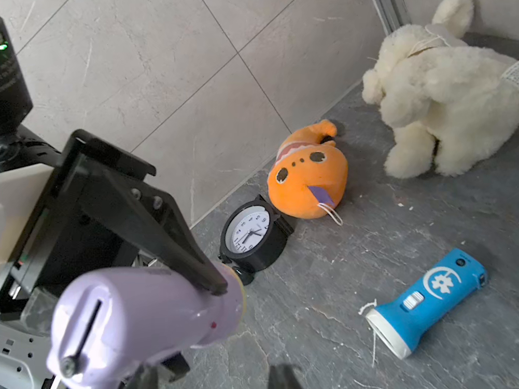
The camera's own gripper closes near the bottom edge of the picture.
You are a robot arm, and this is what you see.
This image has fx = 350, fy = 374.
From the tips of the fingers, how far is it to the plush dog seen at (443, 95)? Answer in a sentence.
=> It measures 41.3 centimeters.
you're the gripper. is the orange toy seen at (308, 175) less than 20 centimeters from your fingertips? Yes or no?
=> no
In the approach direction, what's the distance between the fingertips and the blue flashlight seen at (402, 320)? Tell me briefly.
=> 18.2 centimeters.
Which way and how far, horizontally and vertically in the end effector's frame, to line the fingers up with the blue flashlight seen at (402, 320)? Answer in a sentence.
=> Move 17.7 centimeters right and 17.4 centimeters down.
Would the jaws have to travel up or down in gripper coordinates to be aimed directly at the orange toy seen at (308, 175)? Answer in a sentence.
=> Shift down.
